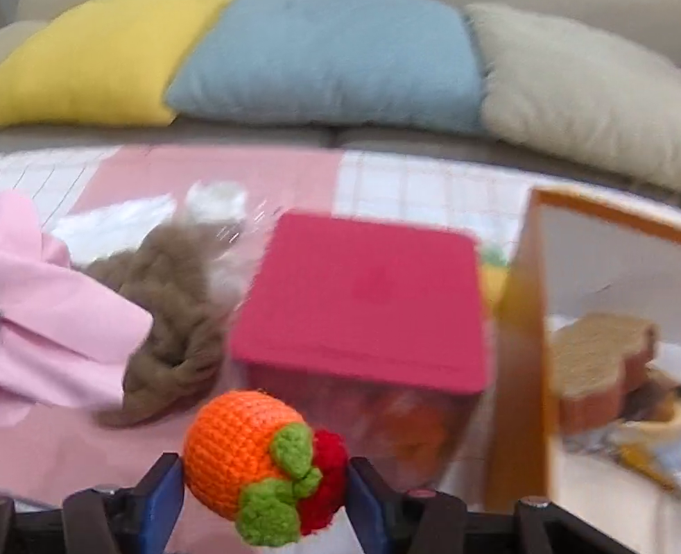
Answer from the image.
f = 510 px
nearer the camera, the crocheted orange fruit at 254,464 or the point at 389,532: the point at 389,532
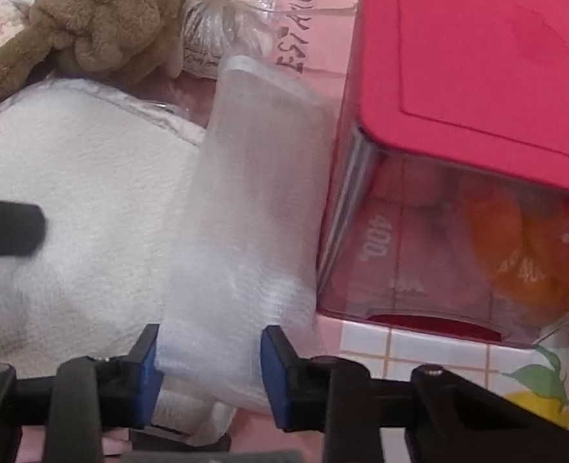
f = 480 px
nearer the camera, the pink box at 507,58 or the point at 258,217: the pink box at 507,58
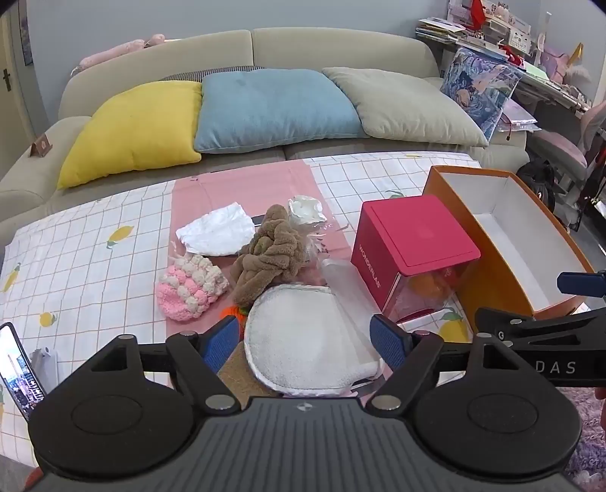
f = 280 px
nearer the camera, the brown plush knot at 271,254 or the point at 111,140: the brown plush knot at 271,254
